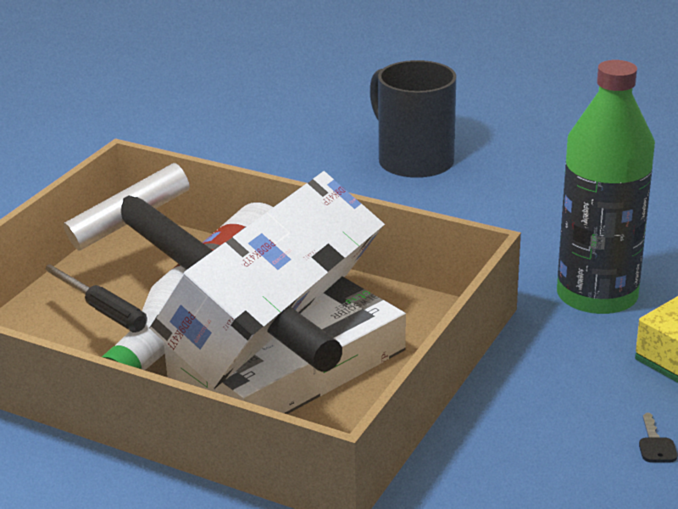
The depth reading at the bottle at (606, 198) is 112.1 centimeters.
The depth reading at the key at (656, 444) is 102.5 centimeters.
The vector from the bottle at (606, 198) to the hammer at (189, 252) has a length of 33.3 centimeters.
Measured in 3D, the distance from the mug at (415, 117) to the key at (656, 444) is 45.4 centimeters.
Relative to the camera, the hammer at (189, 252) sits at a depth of 111.0 centimeters.
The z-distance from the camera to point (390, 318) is 110.6 centimeters.
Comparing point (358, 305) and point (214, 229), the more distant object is point (214, 229).
